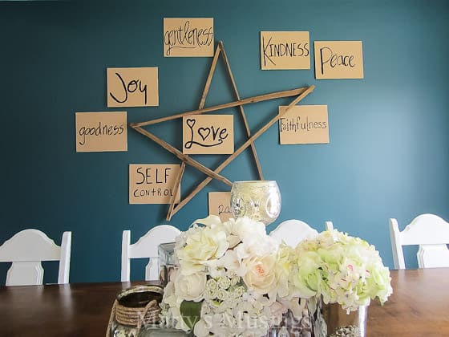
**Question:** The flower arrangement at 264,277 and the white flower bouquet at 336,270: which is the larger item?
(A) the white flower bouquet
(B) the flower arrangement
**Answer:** (B) the flower arrangement

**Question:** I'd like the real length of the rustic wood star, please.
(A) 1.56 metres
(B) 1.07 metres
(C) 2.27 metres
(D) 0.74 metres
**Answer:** (B) 1.07 metres

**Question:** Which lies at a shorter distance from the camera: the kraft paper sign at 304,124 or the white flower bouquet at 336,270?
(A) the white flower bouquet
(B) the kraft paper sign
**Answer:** (A) the white flower bouquet

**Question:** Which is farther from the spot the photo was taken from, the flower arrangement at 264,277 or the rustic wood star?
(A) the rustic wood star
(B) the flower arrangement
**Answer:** (A) the rustic wood star

